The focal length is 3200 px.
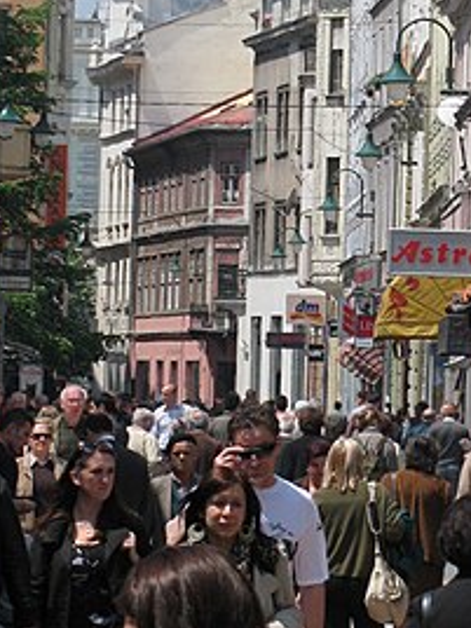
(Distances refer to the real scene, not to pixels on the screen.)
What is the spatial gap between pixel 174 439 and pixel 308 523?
4056 millimetres

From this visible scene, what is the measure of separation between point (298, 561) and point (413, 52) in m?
51.9

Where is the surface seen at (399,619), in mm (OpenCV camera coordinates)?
(901, 1677, 17623)

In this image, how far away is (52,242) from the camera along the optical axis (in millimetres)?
72123

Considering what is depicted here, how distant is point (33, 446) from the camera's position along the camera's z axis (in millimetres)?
20973

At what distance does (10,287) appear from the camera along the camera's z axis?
65924 mm

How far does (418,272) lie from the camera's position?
128ft

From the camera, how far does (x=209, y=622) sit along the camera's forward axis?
5.52 metres

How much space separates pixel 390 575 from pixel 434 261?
21338 mm

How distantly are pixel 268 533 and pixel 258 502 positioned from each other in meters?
0.72

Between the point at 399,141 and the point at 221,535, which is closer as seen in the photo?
the point at 221,535

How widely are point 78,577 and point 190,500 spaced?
0.68 metres

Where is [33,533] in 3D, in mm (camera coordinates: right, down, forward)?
(-755, 821, 12063)

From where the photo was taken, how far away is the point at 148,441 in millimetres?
27054

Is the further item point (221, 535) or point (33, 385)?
point (33, 385)

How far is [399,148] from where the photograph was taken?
213ft

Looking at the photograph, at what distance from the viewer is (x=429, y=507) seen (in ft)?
68.0

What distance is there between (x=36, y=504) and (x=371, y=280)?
5216 cm

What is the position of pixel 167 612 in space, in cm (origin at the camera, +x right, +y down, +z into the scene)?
(-12, 52, 555)

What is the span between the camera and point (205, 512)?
1105cm
